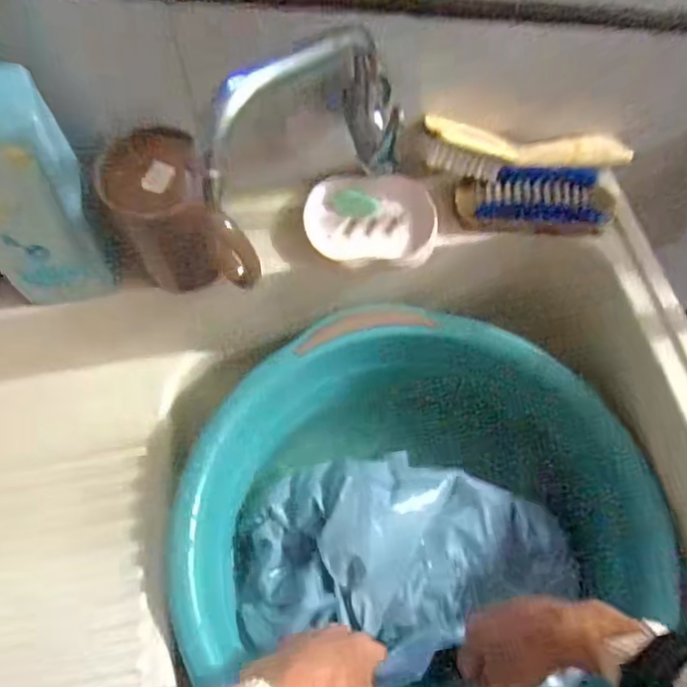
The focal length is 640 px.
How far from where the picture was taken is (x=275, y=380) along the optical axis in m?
0.58

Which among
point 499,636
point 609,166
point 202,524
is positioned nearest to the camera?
point 499,636

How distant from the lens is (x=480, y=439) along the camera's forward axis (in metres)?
0.59

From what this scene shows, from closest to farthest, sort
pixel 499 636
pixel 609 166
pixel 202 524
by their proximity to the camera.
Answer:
pixel 499 636, pixel 202 524, pixel 609 166

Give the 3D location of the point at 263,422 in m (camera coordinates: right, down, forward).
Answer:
(-0.072, 0.072, 0.577)

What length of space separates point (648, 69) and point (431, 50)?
0.19 metres

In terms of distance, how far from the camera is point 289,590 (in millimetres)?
532

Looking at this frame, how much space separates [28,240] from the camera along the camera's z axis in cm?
45.6

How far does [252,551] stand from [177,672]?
116 millimetres

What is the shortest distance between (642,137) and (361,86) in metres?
0.31

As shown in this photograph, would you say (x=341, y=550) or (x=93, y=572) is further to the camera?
(x=93, y=572)

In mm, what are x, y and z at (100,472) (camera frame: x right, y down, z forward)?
(-245, 130, 643)

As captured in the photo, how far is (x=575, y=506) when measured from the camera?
0.55 m

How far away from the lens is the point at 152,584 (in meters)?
0.51

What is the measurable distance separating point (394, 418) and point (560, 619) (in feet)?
0.79

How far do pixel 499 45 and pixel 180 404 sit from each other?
44.0 cm

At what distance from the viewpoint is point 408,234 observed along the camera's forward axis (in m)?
0.55

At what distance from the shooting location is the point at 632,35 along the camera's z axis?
0.54 metres

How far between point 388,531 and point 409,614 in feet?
0.26

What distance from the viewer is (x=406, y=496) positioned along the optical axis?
0.54 metres

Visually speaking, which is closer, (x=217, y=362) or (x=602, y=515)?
(x=602, y=515)

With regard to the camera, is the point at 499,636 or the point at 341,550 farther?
the point at 341,550

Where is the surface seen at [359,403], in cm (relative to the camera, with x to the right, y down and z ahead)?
(1.5, 5.7, 60.3)
